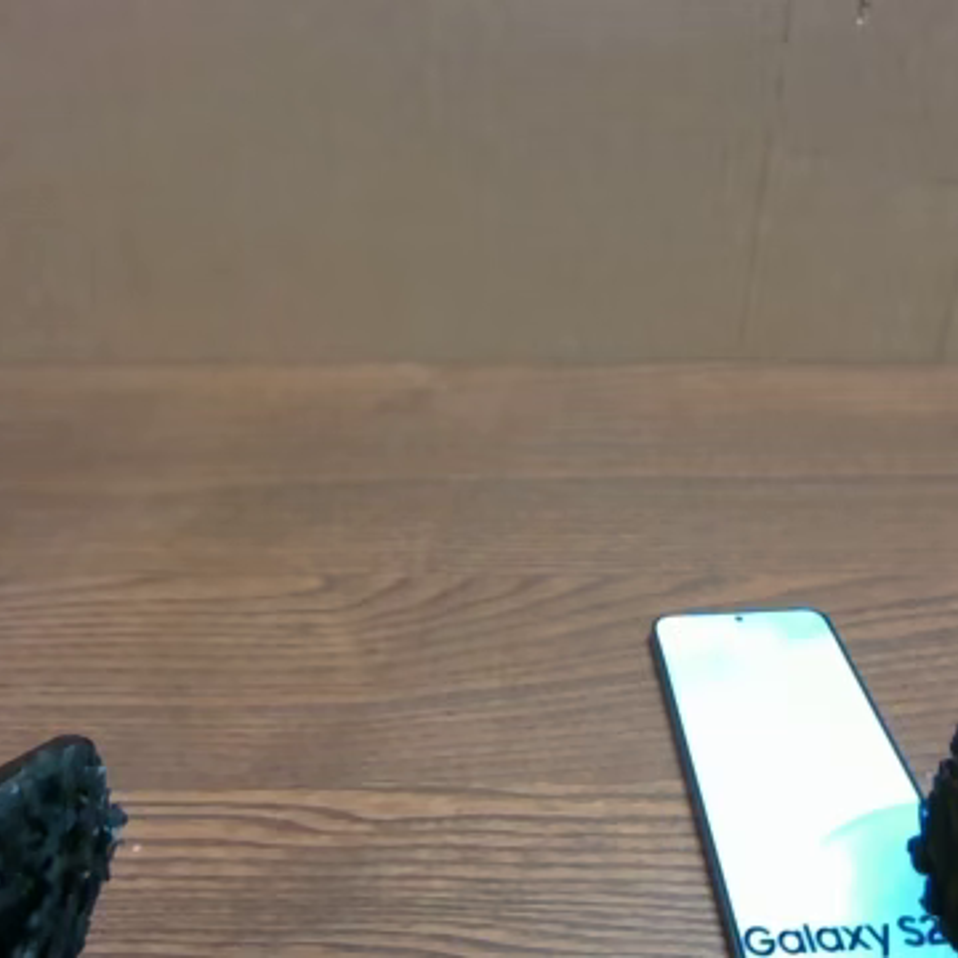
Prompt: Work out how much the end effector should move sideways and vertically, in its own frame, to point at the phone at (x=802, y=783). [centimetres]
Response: You'd move 9.1 centimetres to the right and 14.6 centimetres down.

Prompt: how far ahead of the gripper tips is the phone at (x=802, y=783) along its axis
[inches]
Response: 5.7 inches from the fingertips.

